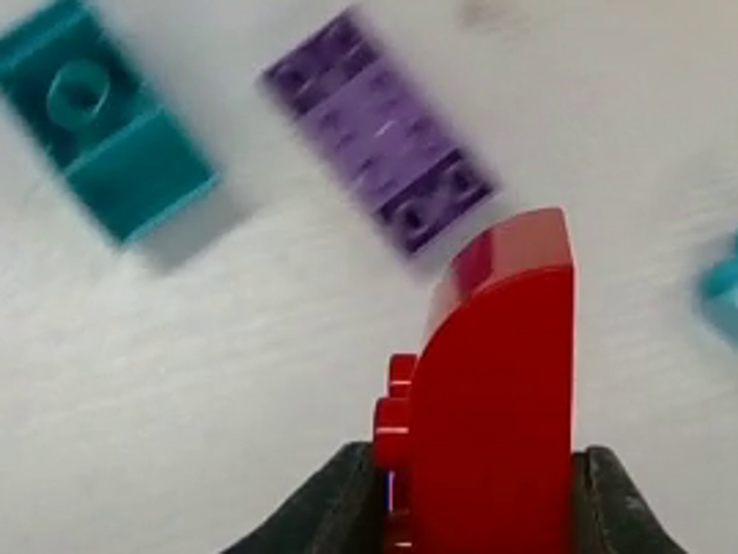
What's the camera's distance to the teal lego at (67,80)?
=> About 25.2 cm.
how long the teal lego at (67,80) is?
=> I'd put the teal lego at (67,80) at 5.5 cm.
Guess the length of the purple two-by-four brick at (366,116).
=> Estimated 6.1 cm.
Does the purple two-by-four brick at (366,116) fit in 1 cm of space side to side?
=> Nope
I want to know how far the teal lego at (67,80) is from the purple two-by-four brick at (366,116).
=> ~7.2 cm
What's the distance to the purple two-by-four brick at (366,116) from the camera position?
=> Depth: 27.7 cm.
